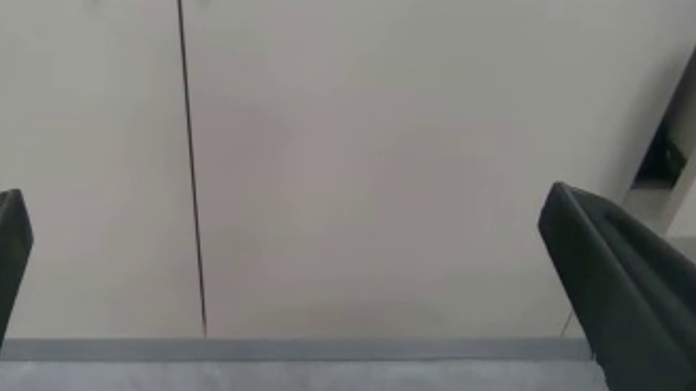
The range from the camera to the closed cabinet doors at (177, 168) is 60.4 cm.
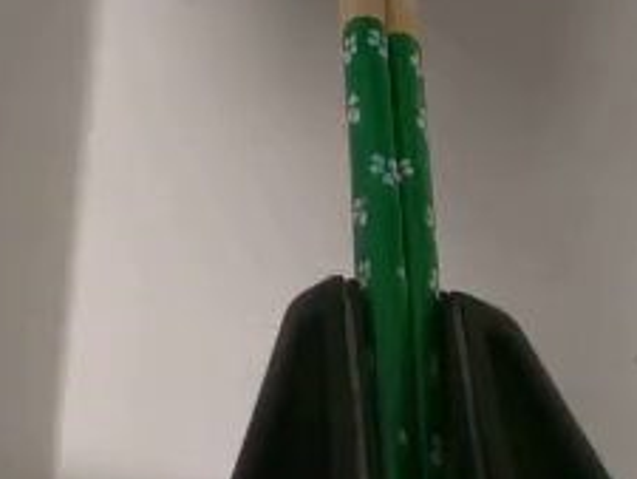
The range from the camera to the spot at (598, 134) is 25.3 cm.
